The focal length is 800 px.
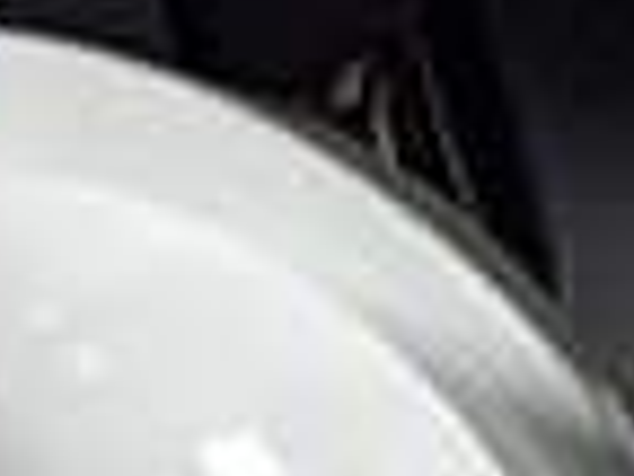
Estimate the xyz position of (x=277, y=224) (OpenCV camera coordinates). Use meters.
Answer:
(-0.006, -0.002, 0.127)

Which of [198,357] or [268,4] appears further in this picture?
[268,4]

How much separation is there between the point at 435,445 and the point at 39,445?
83 millimetres

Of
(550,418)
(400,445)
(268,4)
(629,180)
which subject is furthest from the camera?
(268,4)

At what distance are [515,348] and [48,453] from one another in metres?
0.107

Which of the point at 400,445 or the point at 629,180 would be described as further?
the point at 629,180

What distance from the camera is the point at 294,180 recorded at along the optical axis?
121 mm

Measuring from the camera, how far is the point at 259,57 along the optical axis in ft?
1.860

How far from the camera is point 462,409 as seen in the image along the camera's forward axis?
12.2cm

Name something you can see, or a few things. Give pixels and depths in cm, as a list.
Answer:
- glossy white bowl [57,427]: 17.4 cm

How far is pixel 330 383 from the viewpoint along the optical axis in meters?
0.154

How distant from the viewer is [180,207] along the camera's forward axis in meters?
0.134

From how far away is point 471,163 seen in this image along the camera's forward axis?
429 millimetres

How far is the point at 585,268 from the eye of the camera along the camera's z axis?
410 millimetres

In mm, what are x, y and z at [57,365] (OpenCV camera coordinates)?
(-51, 26, 171)

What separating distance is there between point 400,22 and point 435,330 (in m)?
0.380

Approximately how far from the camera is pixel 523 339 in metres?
0.114

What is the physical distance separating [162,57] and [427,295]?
49.5 cm
